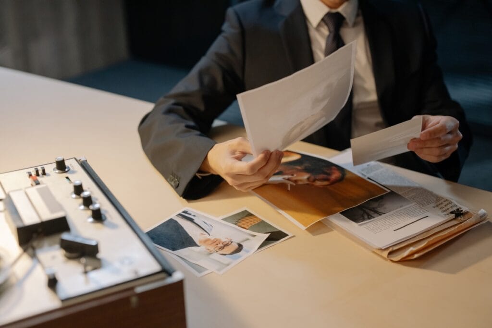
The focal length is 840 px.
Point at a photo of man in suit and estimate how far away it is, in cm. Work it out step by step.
Location: (191, 236)
Edge pixels: (150, 230), (242, 247)
Apparent size = sqrt((242 - 150)^2 + (247 - 230)^2) = 94 px
True size ≈ 15.5 cm
Depth = focal length * true size / apparent size = 840 * 15.5 / 94 = 138.5 cm
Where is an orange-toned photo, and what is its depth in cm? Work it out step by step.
Location: (314, 188)
Edge pixels: (254, 188), (386, 190)
Apparent size = sqrt((386 - 254)^2 + (190 - 188)^2) = 132 px
True size ≈ 23.4 cm
Depth = focal length * true size / apparent size = 840 * 23.4 / 132 = 148.9 cm
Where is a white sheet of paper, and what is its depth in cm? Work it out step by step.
Location: (298, 102)
Edge pixels: (248, 136), (353, 64)
Apparent size = sqrt((353 - 248)^2 + (136 - 64)^2) = 127 px
True size ≈ 21.4 cm
Depth = focal length * true size / apparent size = 840 * 21.4 / 127 = 141.5 cm
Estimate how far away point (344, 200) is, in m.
1.463
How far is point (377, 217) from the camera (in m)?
1.415
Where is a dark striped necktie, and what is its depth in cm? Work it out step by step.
Location: (344, 117)
Edge pixels: (334, 13), (334, 148)
Apparent size = 148 - 13 = 135 px
True size ≈ 29.9 cm
Depth = focal length * true size / apparent size = 840 * 29.9 / 135 = 186.0 cm
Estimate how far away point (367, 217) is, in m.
1.417
